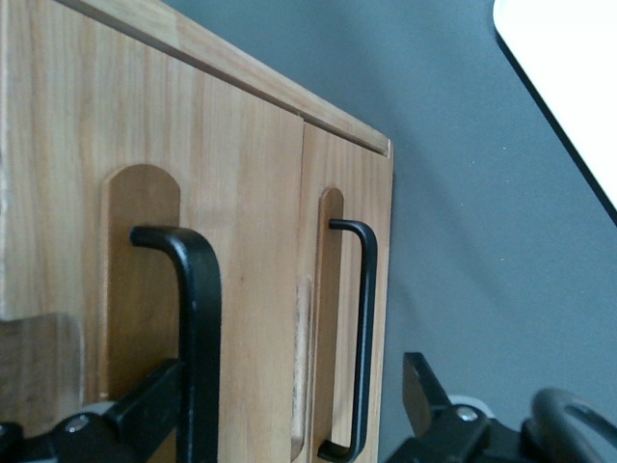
How much up or down, in end-effector terms, separates the jaws' aim from the handle at column 361, row 414?
(A) down: 8 centimeters
(B) up: 8 centimeters
-> A
Along the gripper's forward direction, how far do the fingertips have left to the handle at column 361, row 414?
(A) 8 centimeters
(B) 4 centimeters
-> A
Figure out whether the handle at column 361, row 414 lies left or right of the hand.
(A) left
(B) right
-> B
